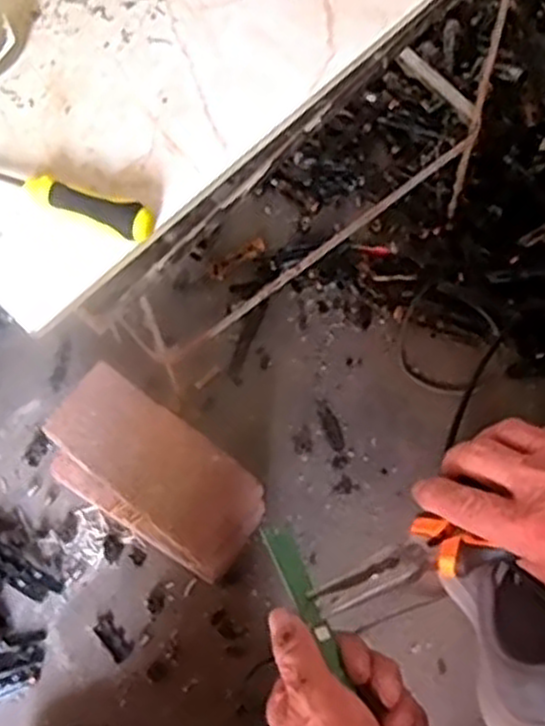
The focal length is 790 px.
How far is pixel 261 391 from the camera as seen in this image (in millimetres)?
902

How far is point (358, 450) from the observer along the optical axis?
0.863 meters

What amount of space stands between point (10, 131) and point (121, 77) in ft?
0.259

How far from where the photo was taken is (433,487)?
16.76 inches

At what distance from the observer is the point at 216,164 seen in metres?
0.496

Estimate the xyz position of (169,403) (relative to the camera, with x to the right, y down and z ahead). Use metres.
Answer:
(-0.117, 0.047, 0.896)

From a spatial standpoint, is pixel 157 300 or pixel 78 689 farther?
pixel 157 300

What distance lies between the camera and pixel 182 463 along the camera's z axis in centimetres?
77.5

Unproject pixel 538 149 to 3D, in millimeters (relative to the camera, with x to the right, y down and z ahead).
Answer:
(294, -235, 919)

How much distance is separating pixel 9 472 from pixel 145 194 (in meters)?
0.500

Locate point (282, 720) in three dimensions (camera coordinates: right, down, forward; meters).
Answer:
(0.005, 0.167, 0.360)

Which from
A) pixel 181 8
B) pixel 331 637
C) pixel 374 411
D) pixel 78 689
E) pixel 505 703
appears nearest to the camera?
pixel 331 637

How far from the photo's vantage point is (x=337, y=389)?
2.942 ft

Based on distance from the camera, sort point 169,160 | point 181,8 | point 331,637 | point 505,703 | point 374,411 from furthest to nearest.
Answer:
1. point 374,411
2. point 505,703
3. point 181,8
4. point 169,160
5. point 331,637

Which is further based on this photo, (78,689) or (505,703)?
(78,689)

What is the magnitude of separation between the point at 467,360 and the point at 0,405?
0.534 meters

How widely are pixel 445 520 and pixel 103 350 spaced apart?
1.907 feet

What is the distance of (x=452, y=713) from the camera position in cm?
75.3

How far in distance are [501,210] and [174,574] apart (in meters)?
0.528

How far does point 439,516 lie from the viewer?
420 millimetres

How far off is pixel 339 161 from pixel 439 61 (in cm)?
16.7

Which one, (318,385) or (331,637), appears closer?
(331,637)

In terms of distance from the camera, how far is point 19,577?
2.672 feet
